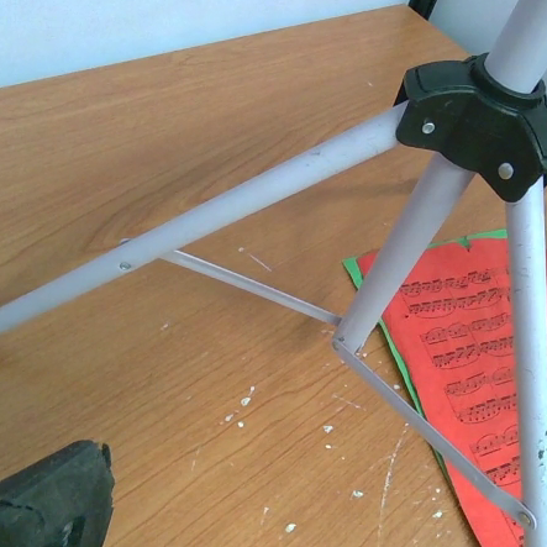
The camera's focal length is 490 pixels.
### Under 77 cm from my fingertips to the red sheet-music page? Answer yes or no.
yes

